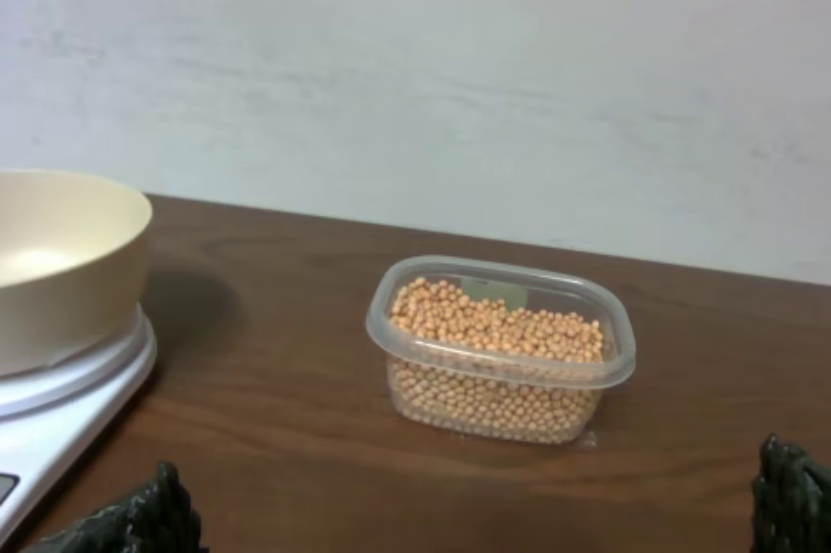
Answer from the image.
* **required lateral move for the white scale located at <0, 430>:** left
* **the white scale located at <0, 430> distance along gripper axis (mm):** 158
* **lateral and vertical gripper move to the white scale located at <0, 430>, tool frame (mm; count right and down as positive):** (-232, 100)
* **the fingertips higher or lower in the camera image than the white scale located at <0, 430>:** lower
